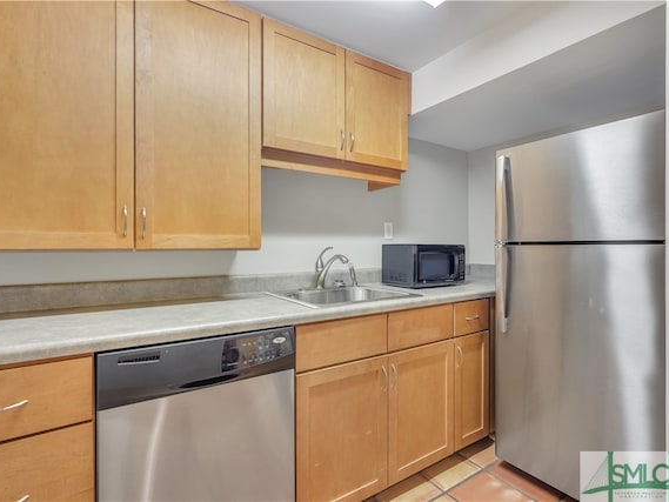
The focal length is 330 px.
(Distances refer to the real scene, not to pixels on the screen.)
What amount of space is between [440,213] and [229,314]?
2014 mm

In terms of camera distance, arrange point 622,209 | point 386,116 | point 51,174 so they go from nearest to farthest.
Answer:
point 51,174 → point 622,209 → point 386,116

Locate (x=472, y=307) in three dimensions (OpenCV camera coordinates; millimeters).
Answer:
(746, 307, 1837)

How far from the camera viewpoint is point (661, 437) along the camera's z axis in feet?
4.19

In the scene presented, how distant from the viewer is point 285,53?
1.55 metres

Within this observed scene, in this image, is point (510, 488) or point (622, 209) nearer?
point (622, 209)

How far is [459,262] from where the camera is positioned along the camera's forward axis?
2.18 m

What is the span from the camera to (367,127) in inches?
72.3

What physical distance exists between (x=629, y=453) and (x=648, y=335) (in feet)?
1.56

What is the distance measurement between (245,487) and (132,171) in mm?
1189

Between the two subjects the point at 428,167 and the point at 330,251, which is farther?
the point at 428,167

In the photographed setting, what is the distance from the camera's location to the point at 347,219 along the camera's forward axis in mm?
2209

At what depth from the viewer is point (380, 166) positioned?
1.91m

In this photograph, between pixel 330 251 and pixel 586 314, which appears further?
pixel 330 251

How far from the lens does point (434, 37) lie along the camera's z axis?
5.59 feet

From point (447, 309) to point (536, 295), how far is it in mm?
400

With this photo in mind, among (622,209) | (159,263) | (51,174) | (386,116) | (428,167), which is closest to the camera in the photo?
(51,174)

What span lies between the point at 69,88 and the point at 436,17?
5.05 ft

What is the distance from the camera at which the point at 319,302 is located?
195 centimetres

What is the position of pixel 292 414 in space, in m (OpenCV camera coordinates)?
(-0.16, 0.61, 1.24)

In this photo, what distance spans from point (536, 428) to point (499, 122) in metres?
1.80

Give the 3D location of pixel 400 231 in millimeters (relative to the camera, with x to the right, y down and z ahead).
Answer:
(484, -148, 2479)

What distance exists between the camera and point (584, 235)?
55.7 inches
